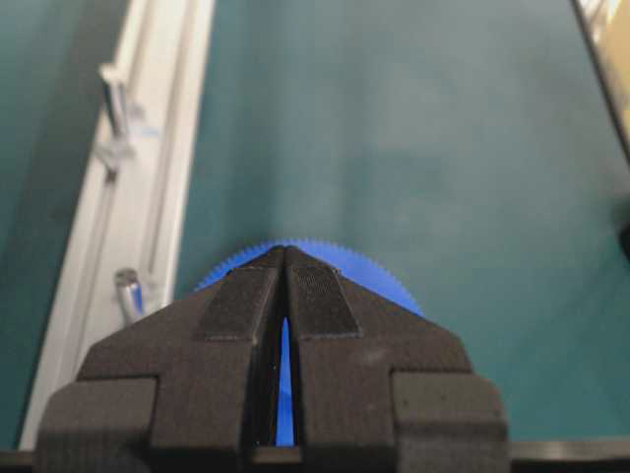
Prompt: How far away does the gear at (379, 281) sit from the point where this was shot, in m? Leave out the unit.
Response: 0.400

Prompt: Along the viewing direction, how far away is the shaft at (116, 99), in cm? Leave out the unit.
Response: 36.8

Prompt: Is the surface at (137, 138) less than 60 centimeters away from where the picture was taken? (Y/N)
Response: Y

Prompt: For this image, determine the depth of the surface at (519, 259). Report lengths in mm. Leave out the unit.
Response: 435

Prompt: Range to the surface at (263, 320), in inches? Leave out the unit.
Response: 4.5

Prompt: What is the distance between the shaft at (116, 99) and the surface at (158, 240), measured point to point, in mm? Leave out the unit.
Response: 87

